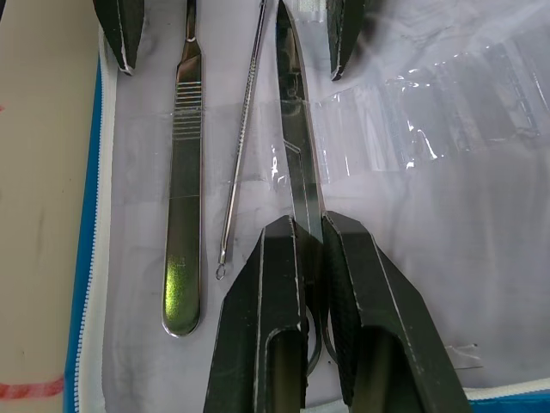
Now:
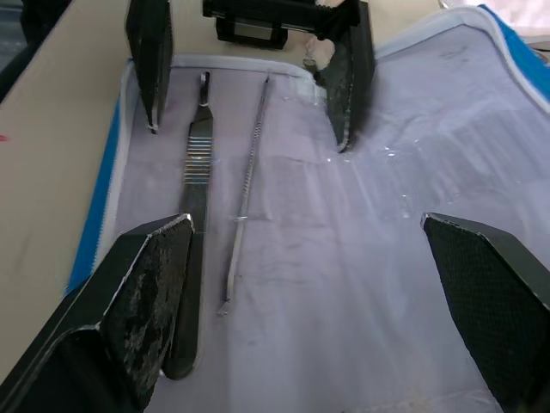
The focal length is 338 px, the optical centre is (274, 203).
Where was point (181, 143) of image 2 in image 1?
[170, 92]
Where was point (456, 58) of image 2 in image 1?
out of view
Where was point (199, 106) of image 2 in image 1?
[186, 42]
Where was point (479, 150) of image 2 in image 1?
[516, 75]
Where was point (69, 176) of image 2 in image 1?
[61, 144]
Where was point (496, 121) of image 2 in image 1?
[546, 32]
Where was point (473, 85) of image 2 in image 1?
out of view
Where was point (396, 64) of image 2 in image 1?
out of view
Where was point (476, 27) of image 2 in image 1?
out of view
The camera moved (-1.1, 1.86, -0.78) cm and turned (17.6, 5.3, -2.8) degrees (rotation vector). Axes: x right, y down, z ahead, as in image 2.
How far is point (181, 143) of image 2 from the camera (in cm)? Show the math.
In image 1: (170, 92)
Lens distortion: small
With the camera's turn undone = (170, 92) rotated by (-17.6, -5.3, 2.8) degrees = (144, 192)
Shift in y = 192 - 143 = 49 px
Pixels from centre = 192 - 203 = -11 px
Depth = (focal length * move down - pixels from centre * move ahead) / shift = (338 * 1.86 - (-11) * (-0.78)) / 49 = (628.68 - 8.58) / 49 = 620.1 / 49 = 12.7 cm
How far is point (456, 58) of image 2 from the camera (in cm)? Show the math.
In image 1: out of view, so can't triangulate
Depth: about 16.0 cm
